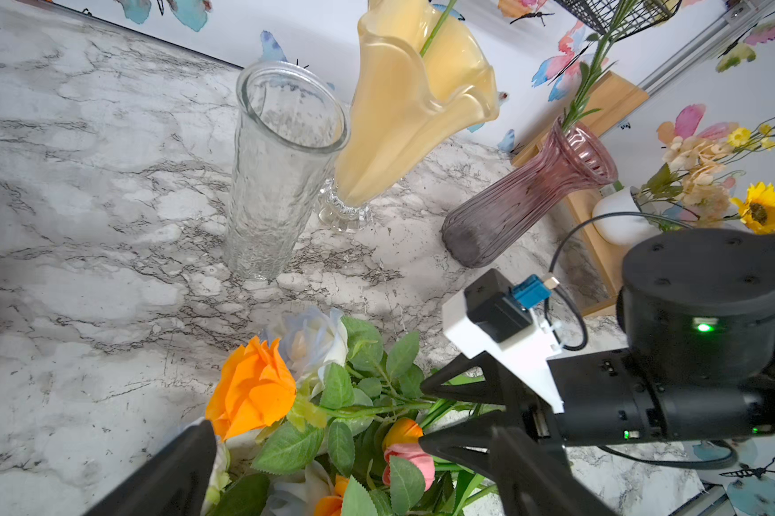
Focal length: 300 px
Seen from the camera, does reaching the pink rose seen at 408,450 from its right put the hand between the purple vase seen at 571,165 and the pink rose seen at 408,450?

Yes.

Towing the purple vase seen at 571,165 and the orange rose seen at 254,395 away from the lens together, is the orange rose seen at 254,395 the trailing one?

Yes.

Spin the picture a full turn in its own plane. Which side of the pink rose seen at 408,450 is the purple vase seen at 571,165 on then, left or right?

Right.

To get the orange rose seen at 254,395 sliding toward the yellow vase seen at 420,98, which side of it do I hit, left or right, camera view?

Left.

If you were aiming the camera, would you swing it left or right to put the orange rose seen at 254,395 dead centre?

Left.

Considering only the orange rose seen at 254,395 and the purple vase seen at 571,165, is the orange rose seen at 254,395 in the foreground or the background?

The foreground.

